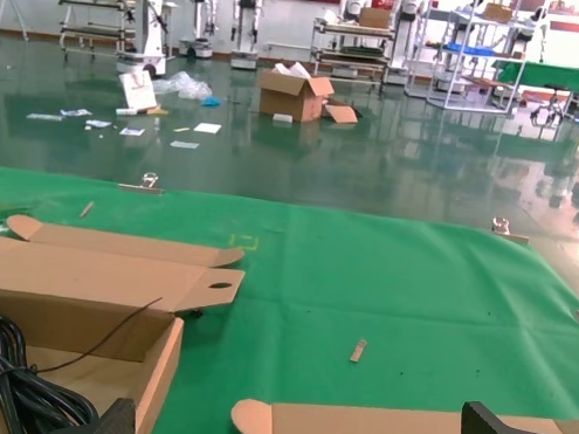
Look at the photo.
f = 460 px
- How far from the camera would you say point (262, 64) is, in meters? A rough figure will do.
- 6.44 meters.
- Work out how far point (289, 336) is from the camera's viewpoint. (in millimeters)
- 459 millimeters.
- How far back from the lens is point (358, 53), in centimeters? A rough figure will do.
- 623 centimeters.
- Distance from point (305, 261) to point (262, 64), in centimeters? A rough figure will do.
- 626 centimeters.
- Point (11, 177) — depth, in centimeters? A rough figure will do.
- 73 centimeters.
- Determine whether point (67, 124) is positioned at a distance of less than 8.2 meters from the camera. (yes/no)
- Yes.
